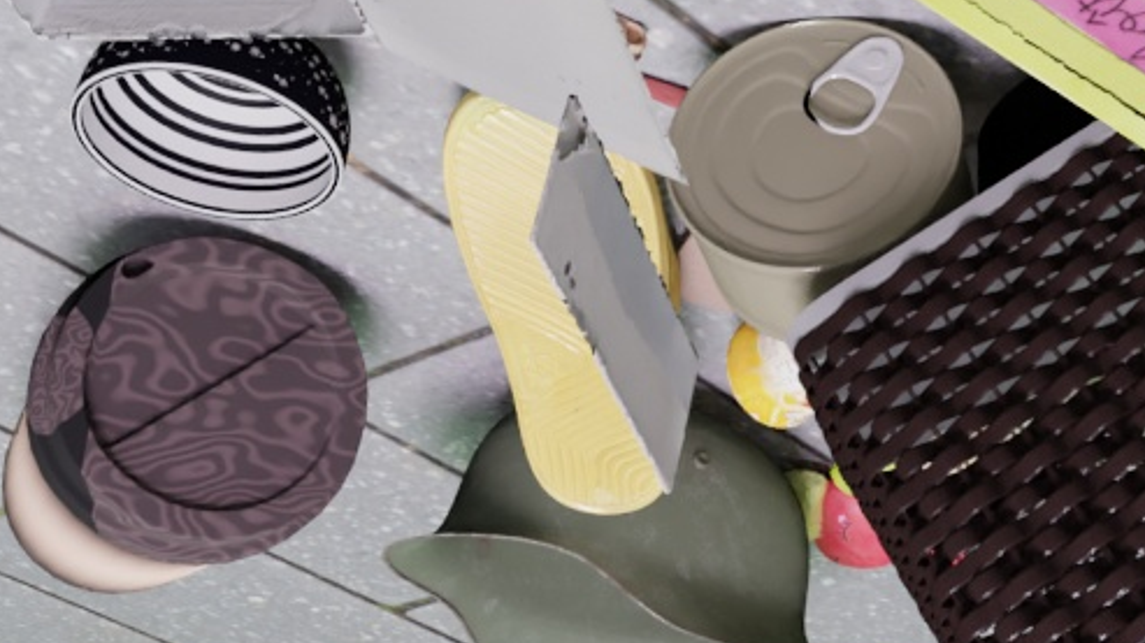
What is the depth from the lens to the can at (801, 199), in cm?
92.5
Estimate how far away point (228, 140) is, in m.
0.93
